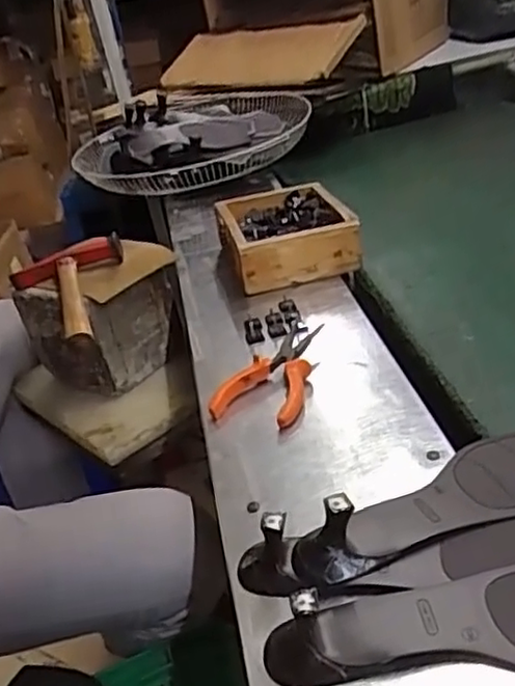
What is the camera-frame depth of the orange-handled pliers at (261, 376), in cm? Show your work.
Edges: (212, 420), (323, 324)
Actual span across the line of sight ≈ 14.5 cm
Apparent span = sqrt((323 - 212)^2 + (420 - 324)^2) = 147 px
Focal length ≈ 690 px
Depth = focal length * actual span / apparent span = 690 * 14.5 / 147 = 68.1 cm
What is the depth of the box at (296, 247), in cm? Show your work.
Edges: (226, 251), (359, 222)
Actual span across the line of sight ≈ 17.7 cm
Apparent span = sqrt((359 - 226)^2 + (251 - 222)^2) = 136 px
Depth = focal length * actual span / apparent span = 690 * 17.7 / 136 = 89.8 cm
